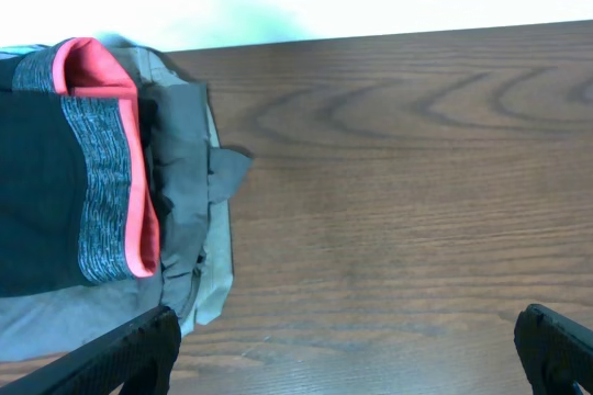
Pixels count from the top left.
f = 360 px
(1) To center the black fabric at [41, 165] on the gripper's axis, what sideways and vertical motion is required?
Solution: left 23.8 cm, then down 2.5 cm
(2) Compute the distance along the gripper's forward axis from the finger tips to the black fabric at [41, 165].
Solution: about 18.4 cm
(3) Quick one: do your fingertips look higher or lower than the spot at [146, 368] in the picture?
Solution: higher
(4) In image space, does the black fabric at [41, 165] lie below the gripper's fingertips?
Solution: no
